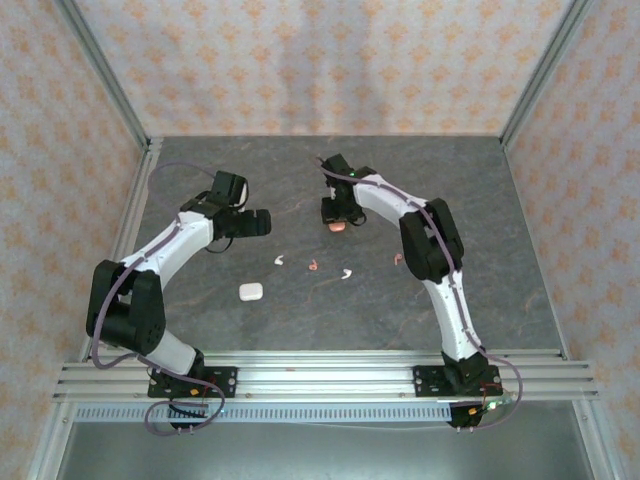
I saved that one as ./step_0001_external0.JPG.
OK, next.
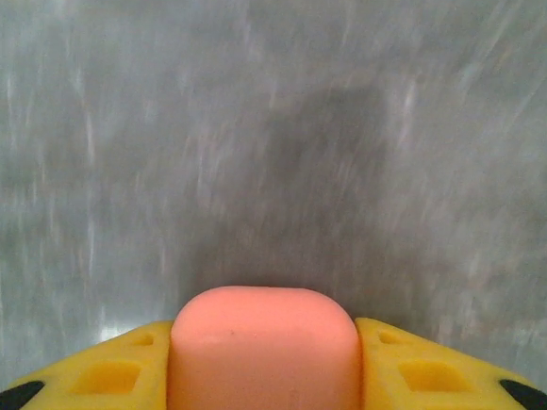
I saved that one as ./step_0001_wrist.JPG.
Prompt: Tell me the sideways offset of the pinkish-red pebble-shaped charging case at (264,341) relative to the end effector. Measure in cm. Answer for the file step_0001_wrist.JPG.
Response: left: 0.1 cm

